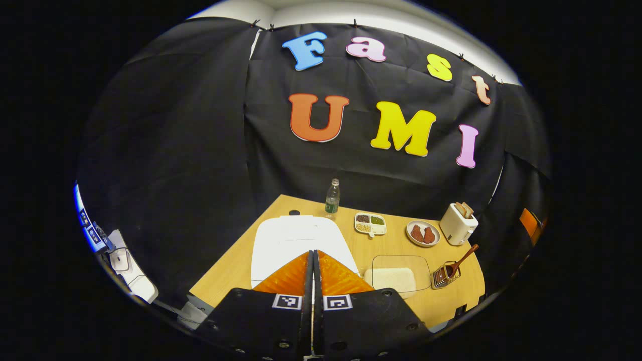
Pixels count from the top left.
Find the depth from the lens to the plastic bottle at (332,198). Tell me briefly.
Roughly 62.0 cm.
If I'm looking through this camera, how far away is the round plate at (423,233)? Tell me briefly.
About 55.1 cm from the camera.
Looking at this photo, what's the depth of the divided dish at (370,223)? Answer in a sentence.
I'd estimate 63.4 cm.
